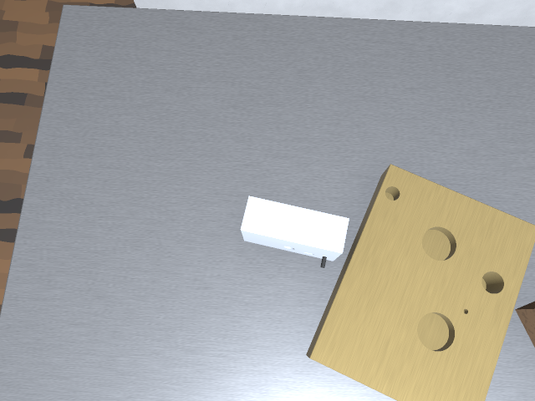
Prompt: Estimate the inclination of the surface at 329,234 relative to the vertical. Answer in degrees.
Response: 90

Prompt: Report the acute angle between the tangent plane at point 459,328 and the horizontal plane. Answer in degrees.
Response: 1

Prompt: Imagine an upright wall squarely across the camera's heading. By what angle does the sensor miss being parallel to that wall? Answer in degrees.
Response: 75

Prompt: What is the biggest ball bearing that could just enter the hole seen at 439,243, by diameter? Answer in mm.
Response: 32

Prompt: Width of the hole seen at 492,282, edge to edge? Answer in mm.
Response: 20

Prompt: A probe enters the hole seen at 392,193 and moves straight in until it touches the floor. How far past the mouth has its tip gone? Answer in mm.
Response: 22

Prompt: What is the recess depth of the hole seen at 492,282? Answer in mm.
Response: 34

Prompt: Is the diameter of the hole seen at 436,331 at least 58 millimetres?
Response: Nope.

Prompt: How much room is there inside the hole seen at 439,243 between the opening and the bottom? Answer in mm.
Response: 14

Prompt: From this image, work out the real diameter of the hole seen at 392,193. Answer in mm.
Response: 14

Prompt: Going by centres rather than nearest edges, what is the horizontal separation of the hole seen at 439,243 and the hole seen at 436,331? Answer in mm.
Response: 80

